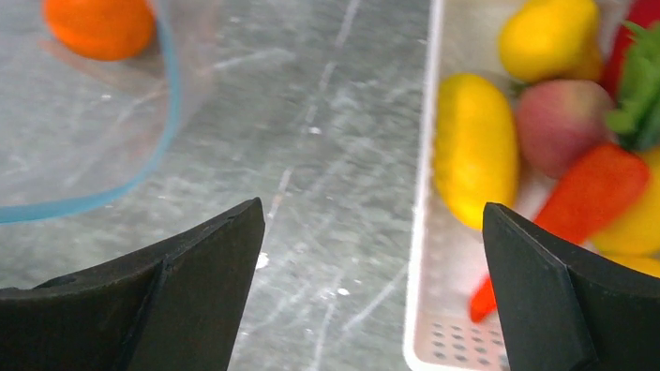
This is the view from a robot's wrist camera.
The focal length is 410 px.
Input: When adding a border on one side to centre the carrot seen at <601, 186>, which side gets the border, right or left?
Output: right
Input: After a horizontal flip of the picture, which one should I tell a viewer is the rightmost, the orange seen at <96, 7> or the red pepper seen at <655, 7>?
Output: the orange
Input: With scissors working down from the picture's top, which of the red pepper seen at <655, 7> or the carrot do they reach first?
Output: the red pepper
Input: Splitting the picture with one vertical line so the orange seen at <96, 7> and the red pepper seen at <655, 7> land on different sides, which side gets the orange seen at <96, 7>: left or right?
Output: left
Input: Would cropping away the right half of the photo leave the carrot in it?
Output: no
